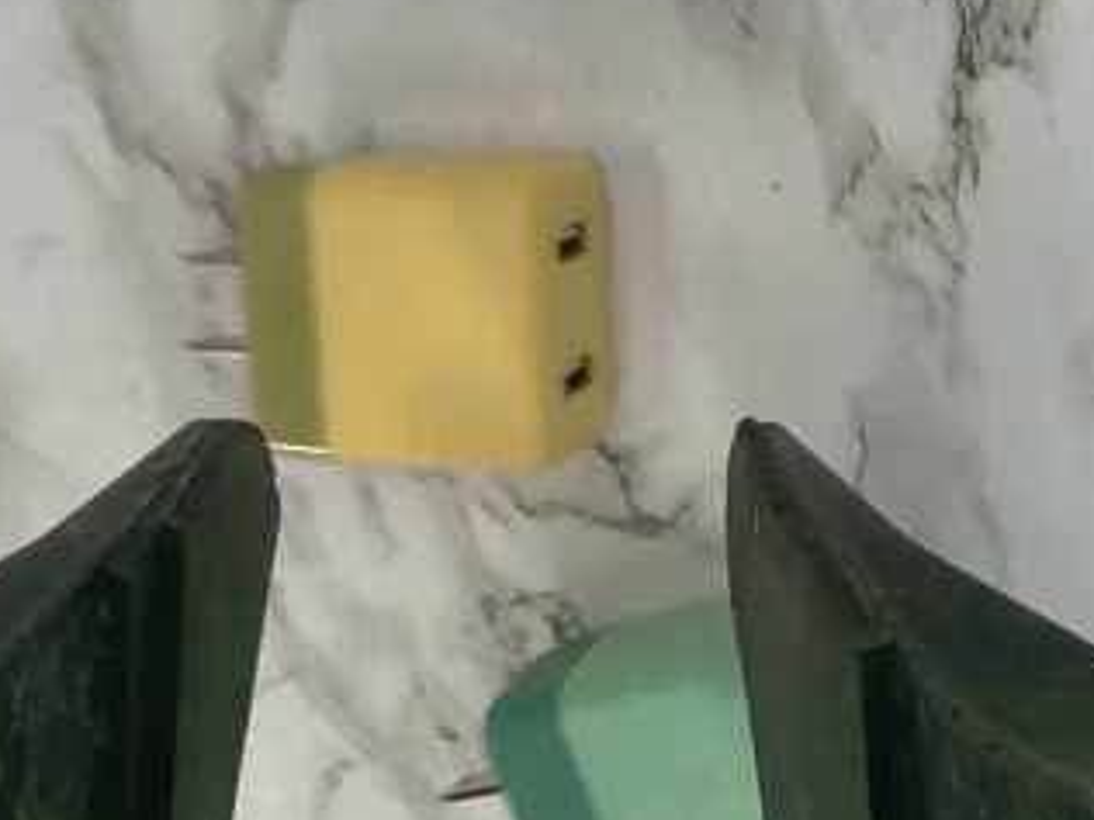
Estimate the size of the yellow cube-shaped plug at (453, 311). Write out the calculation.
Actual size ≈ 4.9 cm
Opposite edges: (244, 311), (607, 311)
Size in the image = 607 - 244 = 363 px
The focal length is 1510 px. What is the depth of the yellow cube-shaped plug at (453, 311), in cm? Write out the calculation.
Distance = focal length * actual size / size in the image = 1510 * 4.9 / 363 = 20.4 cm
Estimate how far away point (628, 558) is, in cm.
21.6
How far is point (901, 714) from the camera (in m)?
0.077
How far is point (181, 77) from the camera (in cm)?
23.4
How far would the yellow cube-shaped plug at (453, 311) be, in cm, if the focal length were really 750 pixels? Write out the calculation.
Distance = focal length * actual size / size in the image = 750 * 4.9 / 363 = 10.1 cm
